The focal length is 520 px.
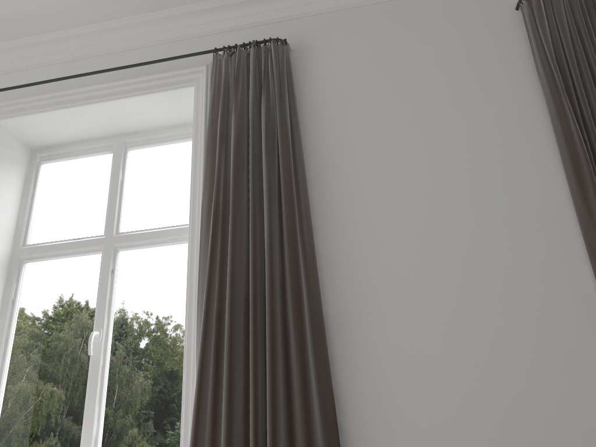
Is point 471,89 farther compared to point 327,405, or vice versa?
point 471,89

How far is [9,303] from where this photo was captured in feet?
8.62

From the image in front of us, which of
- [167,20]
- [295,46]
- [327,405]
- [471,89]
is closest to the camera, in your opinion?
[327,405]

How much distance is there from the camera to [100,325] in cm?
248

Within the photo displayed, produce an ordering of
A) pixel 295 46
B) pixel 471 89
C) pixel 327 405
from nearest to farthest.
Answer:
pixel 327 405, pixel 471 89, pixel 295 46

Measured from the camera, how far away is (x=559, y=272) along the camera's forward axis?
6.08 feet

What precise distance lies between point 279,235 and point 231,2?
133 cm

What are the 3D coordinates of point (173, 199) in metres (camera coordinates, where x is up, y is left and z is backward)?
(0.13, 0.66, -2.72)

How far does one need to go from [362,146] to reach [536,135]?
2.29 ft

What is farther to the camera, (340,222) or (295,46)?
(295,46)

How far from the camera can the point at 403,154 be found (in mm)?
2159

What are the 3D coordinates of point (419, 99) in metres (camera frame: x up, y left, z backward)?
(0.54, -0.53, -2.25)

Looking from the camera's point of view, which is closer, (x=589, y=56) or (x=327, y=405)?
(x=327, y=405)

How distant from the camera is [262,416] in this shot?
1.73 m

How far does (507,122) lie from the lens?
2124 mm

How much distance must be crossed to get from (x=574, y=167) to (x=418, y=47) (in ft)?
2.89

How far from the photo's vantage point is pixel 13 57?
111 inches

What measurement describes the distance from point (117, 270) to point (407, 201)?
4.91 feet

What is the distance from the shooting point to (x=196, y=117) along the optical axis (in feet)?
8.13

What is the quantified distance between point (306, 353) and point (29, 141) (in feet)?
7.04

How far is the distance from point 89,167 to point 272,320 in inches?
66.1

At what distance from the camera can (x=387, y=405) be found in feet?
5.87

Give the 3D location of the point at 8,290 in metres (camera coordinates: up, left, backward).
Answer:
(-0.35, 1.49, -2.66)
